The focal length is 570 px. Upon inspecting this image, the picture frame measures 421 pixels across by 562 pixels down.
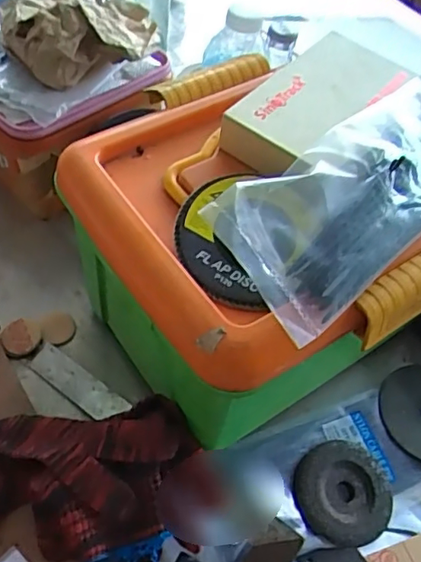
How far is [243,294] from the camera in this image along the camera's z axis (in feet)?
1.105

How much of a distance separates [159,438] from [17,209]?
31.4cm

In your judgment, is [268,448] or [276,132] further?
[268,448]

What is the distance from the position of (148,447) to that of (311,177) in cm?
21.0

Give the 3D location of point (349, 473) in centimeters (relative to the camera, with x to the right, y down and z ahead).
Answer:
(11.0, 15.2, 45.8)

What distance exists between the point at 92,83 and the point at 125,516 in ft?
1.235

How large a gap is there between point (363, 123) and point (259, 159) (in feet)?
0.229

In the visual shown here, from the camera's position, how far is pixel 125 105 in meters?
0.540

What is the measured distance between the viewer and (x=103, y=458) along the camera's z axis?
15.72 inches

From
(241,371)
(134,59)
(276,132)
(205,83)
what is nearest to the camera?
(241,371)

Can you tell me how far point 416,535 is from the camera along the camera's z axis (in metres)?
0.444

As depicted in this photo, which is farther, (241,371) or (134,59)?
(134,59)

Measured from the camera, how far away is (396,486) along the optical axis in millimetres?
470

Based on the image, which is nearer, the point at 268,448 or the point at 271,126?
the point at 271,126

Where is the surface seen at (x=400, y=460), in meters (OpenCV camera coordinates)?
(0.155, 0.147, 0.478)

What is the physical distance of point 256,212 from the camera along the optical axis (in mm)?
343

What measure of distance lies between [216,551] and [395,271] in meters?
0.230

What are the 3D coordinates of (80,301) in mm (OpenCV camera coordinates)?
(-123, 19, 535)

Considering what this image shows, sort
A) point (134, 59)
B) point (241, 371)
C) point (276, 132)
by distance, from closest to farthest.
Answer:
point (241, 371) → point (276, 132) → point (134, 59)

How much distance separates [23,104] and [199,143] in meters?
0.181

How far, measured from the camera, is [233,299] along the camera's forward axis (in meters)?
0.335

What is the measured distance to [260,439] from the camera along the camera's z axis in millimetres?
469

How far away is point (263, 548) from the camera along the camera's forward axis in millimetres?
404
